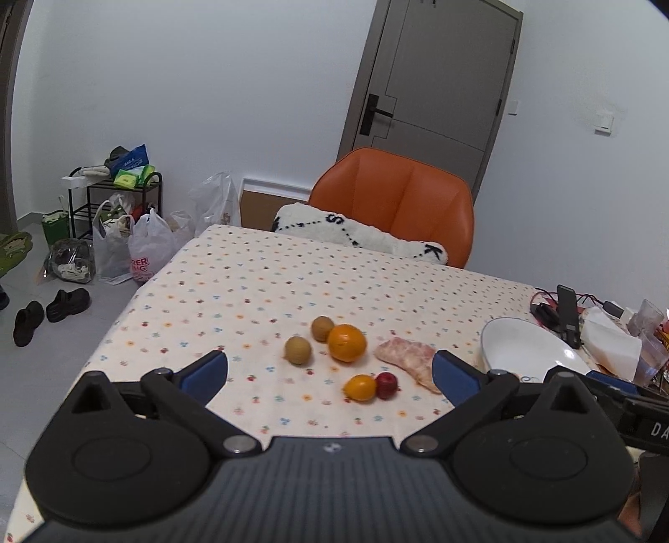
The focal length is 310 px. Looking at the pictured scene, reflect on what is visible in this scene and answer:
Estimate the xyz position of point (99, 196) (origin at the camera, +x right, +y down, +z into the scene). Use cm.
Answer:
(-148.3, -53.2, 152.1)

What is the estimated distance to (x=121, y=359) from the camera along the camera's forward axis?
0.233 m

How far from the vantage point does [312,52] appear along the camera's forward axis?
1.325 m

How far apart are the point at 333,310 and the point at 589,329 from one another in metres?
0.475

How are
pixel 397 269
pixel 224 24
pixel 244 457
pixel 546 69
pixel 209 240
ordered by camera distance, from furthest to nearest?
pixel 224 24 → pixel 546 69 → pixel 397 269 → pixel 209 240 → pixel 244 457

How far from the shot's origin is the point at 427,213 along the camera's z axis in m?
0.846

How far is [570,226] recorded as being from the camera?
0.987 metres

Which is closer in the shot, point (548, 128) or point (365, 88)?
point (548, 128)

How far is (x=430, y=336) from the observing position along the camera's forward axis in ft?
1.239

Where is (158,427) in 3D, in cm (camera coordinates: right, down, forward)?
(-4.0, 3.4, 5.8)

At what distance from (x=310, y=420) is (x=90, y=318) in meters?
1.432

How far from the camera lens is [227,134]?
4.999 ft

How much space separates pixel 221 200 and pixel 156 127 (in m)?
0.675

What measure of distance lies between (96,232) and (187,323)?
1.505m

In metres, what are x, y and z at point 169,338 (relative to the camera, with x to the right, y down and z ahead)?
(-0.162, 0.059, 0.276)

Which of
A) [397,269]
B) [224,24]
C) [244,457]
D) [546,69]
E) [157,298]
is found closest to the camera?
[244,457]

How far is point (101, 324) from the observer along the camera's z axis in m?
1.134

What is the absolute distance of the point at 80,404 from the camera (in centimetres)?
6.2

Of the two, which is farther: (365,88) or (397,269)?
(365,88)

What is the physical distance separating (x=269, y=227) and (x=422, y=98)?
3.703 ft

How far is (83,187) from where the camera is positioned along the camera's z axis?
134.2cm

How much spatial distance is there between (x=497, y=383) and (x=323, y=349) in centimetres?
24.7
